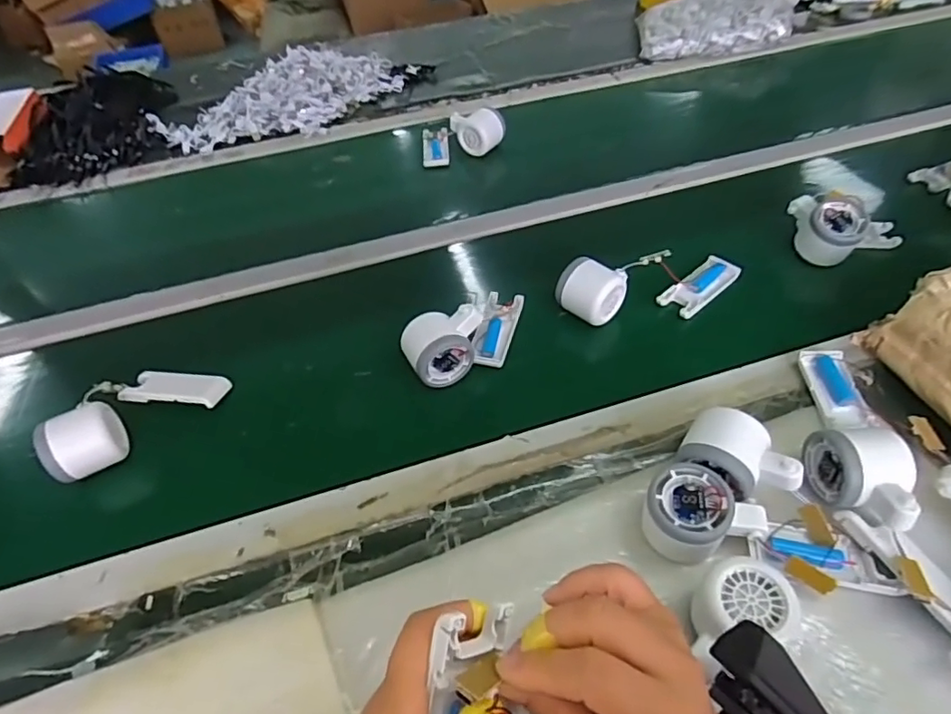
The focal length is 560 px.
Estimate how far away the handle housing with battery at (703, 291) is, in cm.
62.4
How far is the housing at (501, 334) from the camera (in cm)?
59.4
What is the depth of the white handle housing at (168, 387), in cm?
56.7
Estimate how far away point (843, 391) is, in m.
0.50
